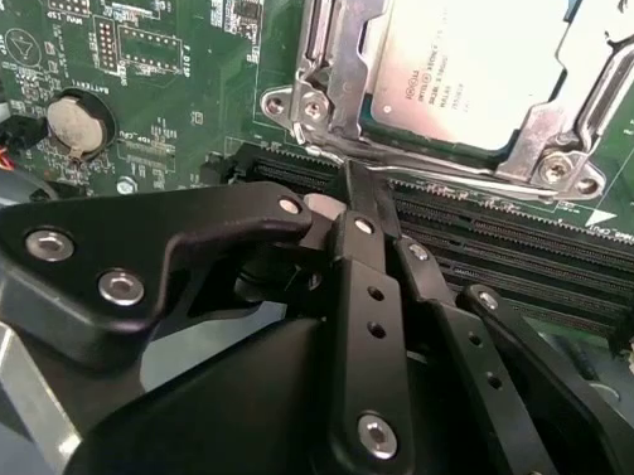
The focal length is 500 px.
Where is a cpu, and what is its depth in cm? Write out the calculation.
Location: (478, 51)
Edge pixels: (387, 36), (557, 76)
Apparent span = √((557 − 387)² + (76 − 36)²) = 175 px
Actual span ≈ 4.4 cm
Distance = focal length × actual span ÷ apparent span = 500 × 4.4 ÷ 175 = 12.6 cm
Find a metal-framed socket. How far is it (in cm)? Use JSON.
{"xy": [333, 32], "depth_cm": 13.0}
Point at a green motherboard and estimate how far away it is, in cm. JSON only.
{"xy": [150, 32], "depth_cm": 14.7}
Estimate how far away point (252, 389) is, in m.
0.07
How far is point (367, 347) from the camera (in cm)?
7.7
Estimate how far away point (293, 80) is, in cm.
14.7
